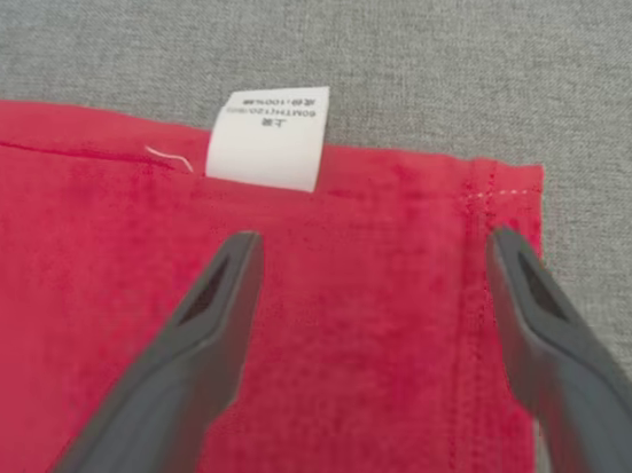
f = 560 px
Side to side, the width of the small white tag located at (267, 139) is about 2.8 cm.
